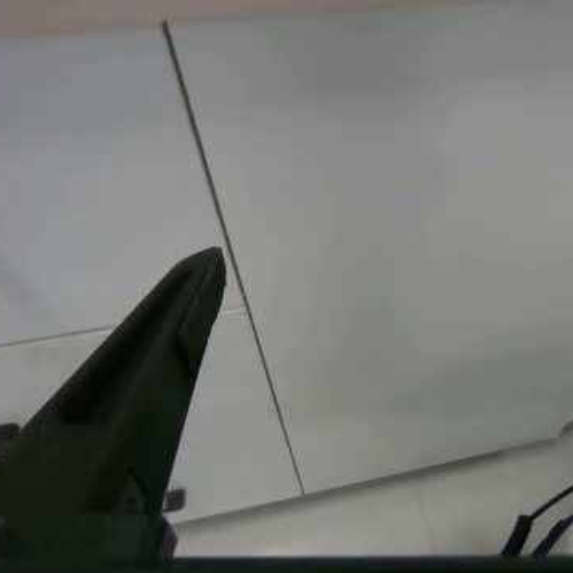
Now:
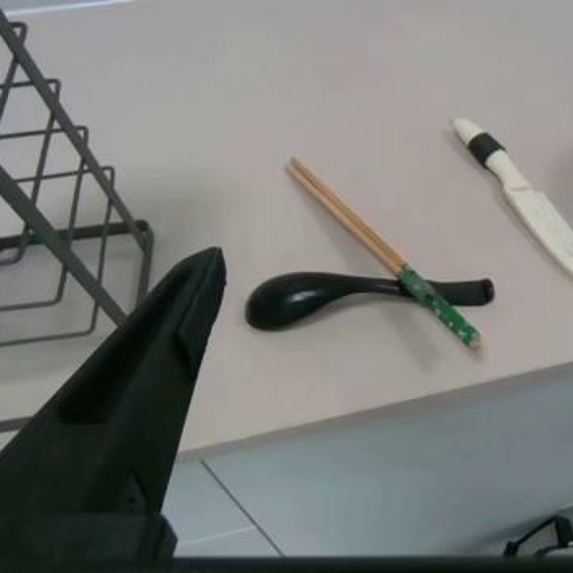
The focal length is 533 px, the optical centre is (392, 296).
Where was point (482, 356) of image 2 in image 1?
out of view
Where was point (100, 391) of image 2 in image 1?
on the gripper
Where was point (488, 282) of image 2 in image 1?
out of view
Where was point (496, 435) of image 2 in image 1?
[547, 165]
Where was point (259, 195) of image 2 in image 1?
out of view
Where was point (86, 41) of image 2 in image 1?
out of view
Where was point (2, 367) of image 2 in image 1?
out of view
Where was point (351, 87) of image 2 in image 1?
out of view
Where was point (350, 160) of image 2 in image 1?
out of view
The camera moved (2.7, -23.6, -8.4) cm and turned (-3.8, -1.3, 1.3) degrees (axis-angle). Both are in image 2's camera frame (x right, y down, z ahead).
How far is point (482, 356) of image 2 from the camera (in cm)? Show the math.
Match in image 1: out of view, so can't triangulate
Depth ≈ 33.1 cm
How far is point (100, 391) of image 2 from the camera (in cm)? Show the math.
Match in image 1: it moves with the camera, so can't triangulate
Depth ≈ 8.7 cm
